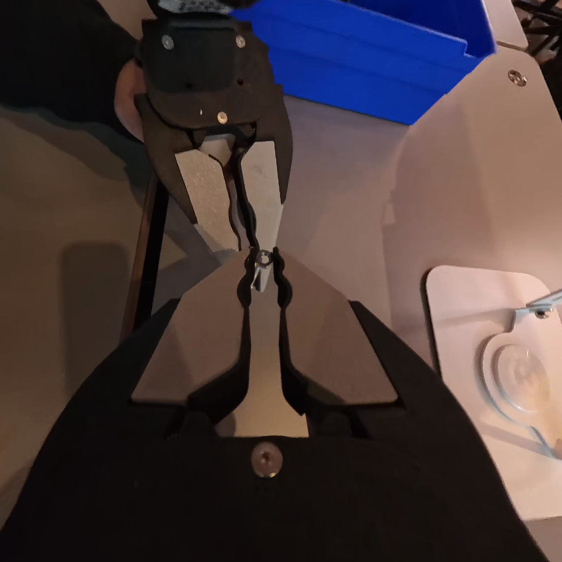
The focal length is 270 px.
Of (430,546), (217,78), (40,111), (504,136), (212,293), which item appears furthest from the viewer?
(504,136)

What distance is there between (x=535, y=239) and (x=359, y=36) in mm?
323

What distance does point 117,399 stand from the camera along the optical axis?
0.203 ft

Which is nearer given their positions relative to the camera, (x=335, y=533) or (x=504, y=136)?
(x=335, y=533)

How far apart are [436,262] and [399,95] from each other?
0.200 metres

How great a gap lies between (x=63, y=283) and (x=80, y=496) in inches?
8.59

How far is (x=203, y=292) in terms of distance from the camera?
9.7cm

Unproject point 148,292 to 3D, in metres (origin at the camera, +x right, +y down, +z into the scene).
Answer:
(-0.115, 0.010, 0.222)

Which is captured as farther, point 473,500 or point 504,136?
point 504,136

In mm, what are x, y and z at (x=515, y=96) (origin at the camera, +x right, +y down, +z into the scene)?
(371, -295, 449)

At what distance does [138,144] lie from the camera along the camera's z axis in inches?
10.12

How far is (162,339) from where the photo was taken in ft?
0.254

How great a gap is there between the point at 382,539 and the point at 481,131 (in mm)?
515

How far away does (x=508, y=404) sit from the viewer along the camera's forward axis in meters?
0.272

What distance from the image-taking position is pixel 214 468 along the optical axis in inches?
1.90

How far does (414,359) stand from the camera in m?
0.077

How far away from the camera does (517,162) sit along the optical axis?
1.312 feet

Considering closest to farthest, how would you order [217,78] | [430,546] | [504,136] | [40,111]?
[430,546]
[217,78]
[40,111]
[504,136]

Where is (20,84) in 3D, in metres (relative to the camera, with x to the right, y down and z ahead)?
(-0.227, -0.170, 0.214)

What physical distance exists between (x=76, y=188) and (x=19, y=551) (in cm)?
26.8

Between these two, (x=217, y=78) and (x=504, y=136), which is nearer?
(x=217, y=78)

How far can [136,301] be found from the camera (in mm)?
217
